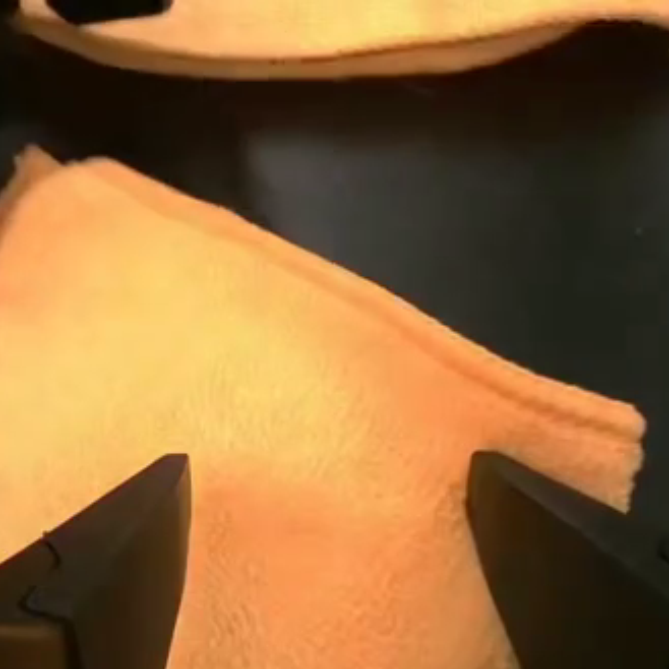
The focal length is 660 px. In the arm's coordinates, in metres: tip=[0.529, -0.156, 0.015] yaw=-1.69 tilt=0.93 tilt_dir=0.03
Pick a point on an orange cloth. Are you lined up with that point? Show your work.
Orange cloth: at (153, 334)
Spot straight below the gripper: (342, 513)
Gap right in the picture ≈ -0.039 m
Gap up in the picture ≈ 0.044 m
Picture right, in the arm's axes = (cos(yaw), sin(yaw)) = (cos(-1.69), sin(-1.69)) = (-0.119, -0.993)
Picture up, in the arm's axes = (-sin(yaw), cos(yaw)) = (0.993, -0.119)
Move = gap right * picture right + gap up * picture up = -0.039 * (-0.119, -0.993) + 0.044 * (0.993, -0.119) = (0.048, 0.033) m
Target = tip + move = (0.529, -0.156) + (0.048, 0.033) = (0.577, -0.123) m
Length of the move = sqrt(0.048^2 + 0.033^2) = 0.058 m
Lined up (within 0.02 m)? 0.058 >= 0.02, so no
